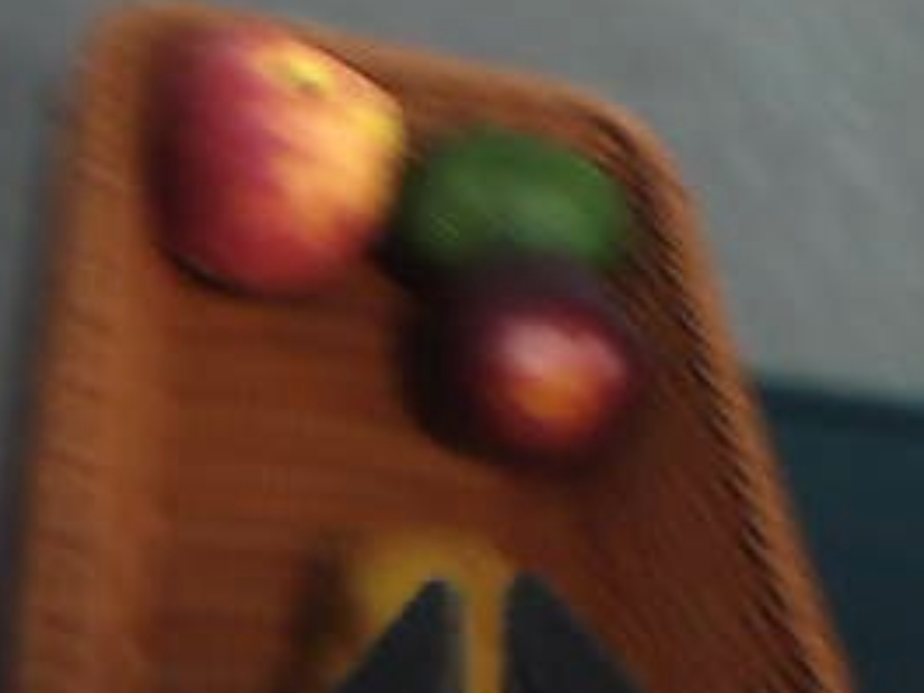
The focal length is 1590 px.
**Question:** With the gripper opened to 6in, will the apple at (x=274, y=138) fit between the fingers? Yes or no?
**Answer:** Yes.

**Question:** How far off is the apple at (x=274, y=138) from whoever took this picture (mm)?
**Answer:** Around 444mm.

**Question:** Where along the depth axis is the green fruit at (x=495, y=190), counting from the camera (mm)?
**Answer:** Around 485mm.

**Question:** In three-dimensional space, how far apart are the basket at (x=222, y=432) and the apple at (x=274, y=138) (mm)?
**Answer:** Around 83mm.

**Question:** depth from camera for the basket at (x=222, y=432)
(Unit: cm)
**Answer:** Around 43.9cm.

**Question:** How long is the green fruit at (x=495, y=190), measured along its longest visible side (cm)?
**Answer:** Around 7.0cm.

